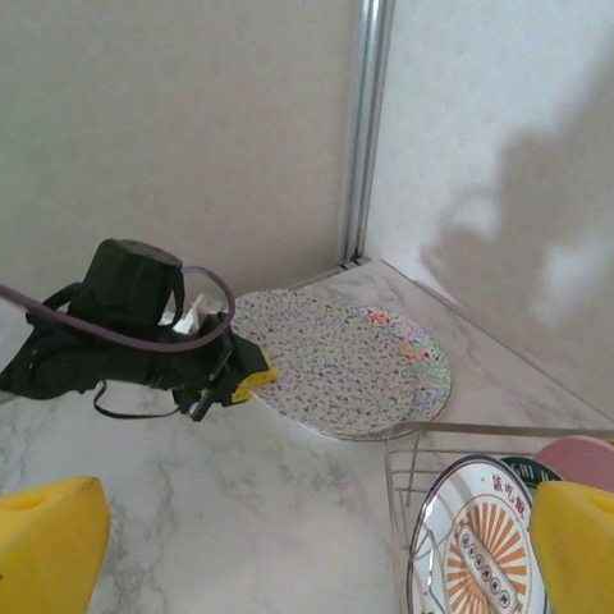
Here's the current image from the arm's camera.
If the sunburst plate at (477, 544) were shoved to the right across the picture, would it head toward the edge or the middle? Answer in JSON.
=> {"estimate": "the edge"}
Should a rope on the dark-rimmed plate at (531, 472) be pulled rightwards to centre it in the frame? Answer in JSON.
=> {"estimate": "no"}
Would the dark-rimmed plate at (531, 472) have to move rightward in the picture to reach its centre? Answer in JSON.
=> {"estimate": "no"}
